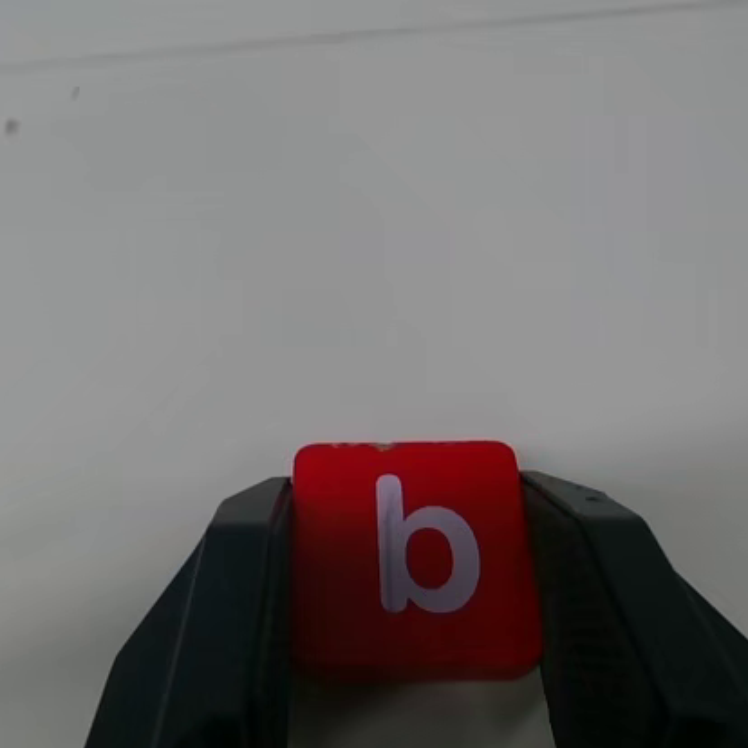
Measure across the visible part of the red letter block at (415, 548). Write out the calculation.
Real size ≈ 3.0 cm
Edge pixels: (414, 444), (418, 681)
Size in the image = √((418 - 414)² + (681 - 444)²) = 237 px
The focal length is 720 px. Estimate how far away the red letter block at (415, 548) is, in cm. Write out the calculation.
Depth = focal length × real size / size in the image = 720 × 3.0 / 237 = 9.1 cm
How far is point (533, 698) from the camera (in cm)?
9.9
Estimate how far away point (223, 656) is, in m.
0.06
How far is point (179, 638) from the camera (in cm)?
6.5
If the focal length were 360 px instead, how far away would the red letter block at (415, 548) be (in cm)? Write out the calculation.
Depth = focal length × real size / size in the image = 360 × 3.0 / 237 = 4.6 cm
